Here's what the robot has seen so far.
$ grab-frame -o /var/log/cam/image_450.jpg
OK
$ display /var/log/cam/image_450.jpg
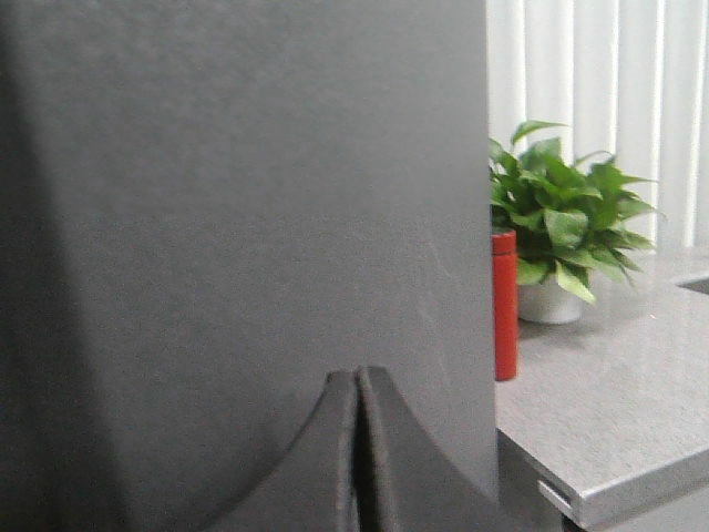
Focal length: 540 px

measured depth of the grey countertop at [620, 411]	74.5 cm.
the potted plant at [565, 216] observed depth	92.7 cm.
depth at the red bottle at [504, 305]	82.9 cm.
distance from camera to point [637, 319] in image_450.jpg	106.9 cm.
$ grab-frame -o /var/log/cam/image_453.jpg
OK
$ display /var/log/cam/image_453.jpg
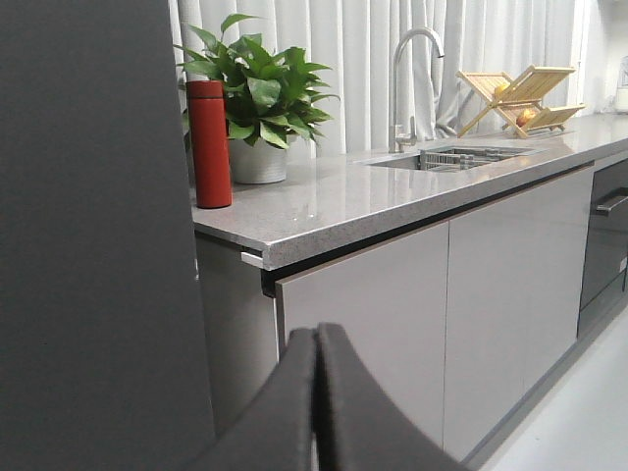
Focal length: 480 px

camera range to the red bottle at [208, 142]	91.0 cm.
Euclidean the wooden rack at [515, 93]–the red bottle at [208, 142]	173.1 cm.
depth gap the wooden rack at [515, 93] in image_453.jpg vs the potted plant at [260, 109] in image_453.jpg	111.3 cm.
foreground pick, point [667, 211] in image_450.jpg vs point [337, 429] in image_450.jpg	Point [337, 429] in image_450.jpg.
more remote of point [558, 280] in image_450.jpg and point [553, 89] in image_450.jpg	Point [553, 89] in image_450.jpg.
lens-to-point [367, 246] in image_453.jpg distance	88.8 cm.
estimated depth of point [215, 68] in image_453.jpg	113.2 cm.
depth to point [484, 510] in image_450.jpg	6.6 cm.
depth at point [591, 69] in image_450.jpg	132.3 cm.
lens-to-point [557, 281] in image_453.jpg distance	169.6 cm.
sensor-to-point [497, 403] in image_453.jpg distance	145.7 cm.
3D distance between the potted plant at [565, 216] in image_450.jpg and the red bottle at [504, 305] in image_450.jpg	21.5 cm.
